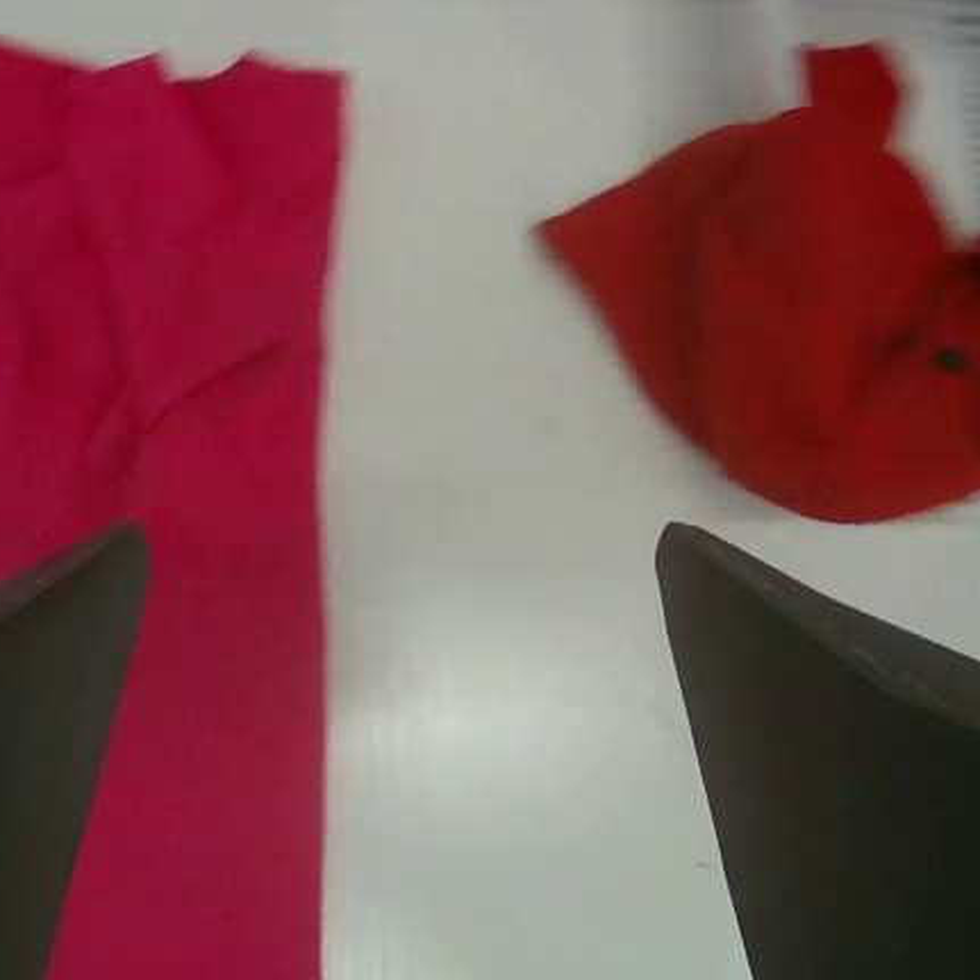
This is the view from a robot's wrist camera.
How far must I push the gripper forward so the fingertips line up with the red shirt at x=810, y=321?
25.3 cm.

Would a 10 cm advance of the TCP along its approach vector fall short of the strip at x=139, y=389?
Yep.

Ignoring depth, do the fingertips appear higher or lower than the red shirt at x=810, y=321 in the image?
Lower.

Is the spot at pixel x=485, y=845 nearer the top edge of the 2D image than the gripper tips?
Nope.

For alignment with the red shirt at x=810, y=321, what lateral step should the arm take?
Right 19.7 cm.

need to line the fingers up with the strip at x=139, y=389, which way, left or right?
Left.

